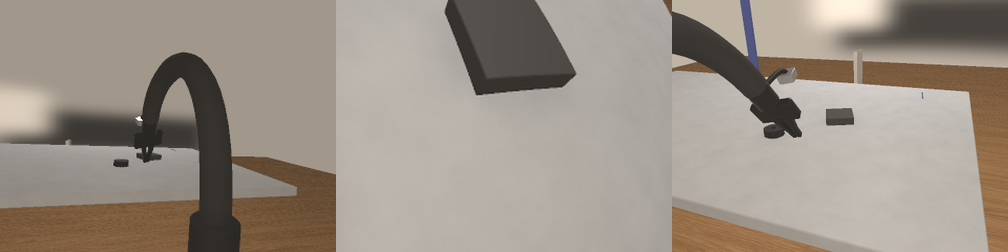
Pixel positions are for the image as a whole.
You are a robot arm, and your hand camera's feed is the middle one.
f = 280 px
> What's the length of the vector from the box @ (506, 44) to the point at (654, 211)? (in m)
0.210 m
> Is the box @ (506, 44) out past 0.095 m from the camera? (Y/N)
Y
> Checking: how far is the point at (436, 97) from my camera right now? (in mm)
192 mm
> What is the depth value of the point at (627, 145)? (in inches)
10.2 in
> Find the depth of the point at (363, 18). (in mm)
196 mm
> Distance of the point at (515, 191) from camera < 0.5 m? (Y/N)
Y
